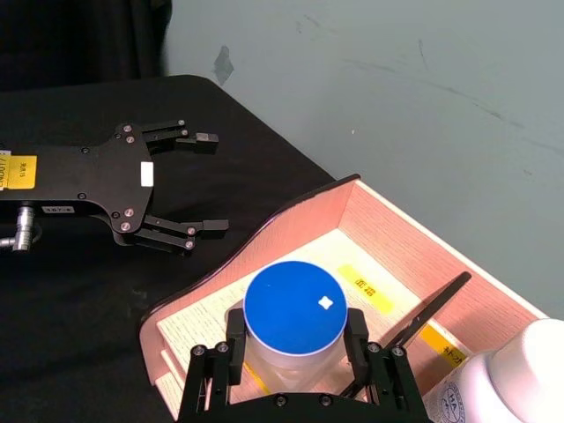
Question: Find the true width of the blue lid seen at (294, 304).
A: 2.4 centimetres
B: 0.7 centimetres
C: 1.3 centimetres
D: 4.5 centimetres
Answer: D

